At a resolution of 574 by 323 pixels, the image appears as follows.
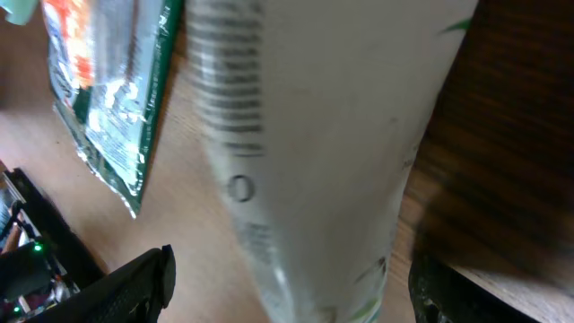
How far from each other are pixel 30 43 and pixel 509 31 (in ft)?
1.21

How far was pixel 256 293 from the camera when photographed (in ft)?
0.55

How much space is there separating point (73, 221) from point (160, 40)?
0.36m

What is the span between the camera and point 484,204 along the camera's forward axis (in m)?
0.08

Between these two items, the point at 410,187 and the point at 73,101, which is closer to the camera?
the point at 410,187

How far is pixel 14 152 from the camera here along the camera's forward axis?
487 mm

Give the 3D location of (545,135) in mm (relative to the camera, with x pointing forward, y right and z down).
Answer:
(70, 63, -6)

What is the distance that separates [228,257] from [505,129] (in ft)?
0.49

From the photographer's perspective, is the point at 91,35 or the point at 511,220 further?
the point at 91,35

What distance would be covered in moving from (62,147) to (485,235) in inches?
14.94

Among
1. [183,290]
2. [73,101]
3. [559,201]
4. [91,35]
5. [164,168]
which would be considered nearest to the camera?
[559,201]

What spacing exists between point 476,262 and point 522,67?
57 mm

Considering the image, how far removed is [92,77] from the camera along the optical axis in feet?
0.45

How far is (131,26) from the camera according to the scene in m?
0.14

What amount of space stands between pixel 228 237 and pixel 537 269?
0.14 meters

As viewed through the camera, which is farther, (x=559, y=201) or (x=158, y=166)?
(x=158, y=166)

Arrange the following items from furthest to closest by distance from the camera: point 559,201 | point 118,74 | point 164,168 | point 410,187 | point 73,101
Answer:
point 73,101
point 164,168
point 118,74
point 410,187
point 559,201

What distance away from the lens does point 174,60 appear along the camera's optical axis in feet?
0.48

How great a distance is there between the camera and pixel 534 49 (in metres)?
0.07

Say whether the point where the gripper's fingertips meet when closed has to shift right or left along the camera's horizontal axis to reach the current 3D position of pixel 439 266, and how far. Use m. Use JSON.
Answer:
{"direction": "right", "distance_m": 0.043}

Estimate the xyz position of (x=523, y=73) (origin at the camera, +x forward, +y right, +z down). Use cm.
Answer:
(6.9, 5.7, -2.1)

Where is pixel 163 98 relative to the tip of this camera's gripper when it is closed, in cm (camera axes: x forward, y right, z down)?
(6.9, -6.8, -7.0)

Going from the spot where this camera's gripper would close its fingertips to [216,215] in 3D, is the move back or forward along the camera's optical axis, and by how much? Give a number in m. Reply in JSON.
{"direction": "forward", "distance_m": 0.074}

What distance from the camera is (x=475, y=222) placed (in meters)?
0.09

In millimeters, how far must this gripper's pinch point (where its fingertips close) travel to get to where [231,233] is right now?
76

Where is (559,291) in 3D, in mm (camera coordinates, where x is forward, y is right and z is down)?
(78, 74, 35)

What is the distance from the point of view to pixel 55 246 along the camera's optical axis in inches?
15.69
